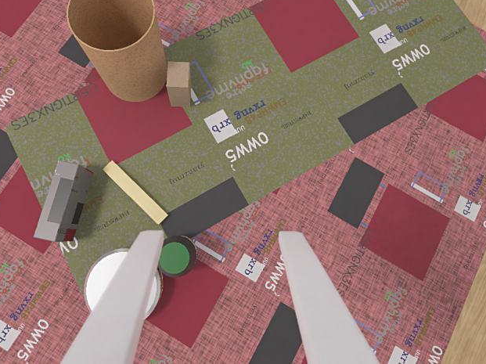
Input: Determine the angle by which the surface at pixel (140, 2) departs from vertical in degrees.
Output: 0
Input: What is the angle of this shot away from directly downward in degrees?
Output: 10
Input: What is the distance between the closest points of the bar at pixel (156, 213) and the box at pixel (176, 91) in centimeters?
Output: 10
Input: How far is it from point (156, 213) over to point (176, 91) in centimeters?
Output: 15
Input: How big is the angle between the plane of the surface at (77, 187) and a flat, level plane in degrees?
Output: 90
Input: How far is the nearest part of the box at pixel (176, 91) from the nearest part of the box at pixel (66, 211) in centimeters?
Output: 13
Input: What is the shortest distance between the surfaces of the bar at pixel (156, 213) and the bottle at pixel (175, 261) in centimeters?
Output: 2
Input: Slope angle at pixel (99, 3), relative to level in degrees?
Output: 90
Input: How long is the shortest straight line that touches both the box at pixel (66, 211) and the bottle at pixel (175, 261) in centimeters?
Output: 11
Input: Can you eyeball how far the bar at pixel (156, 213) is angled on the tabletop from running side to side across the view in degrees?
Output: 43
